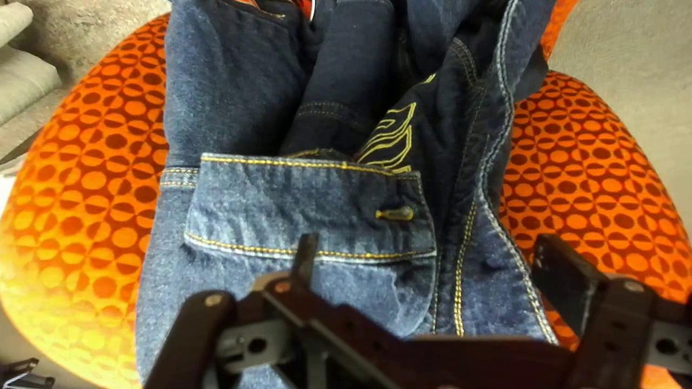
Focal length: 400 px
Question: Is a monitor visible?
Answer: no

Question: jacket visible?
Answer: yes

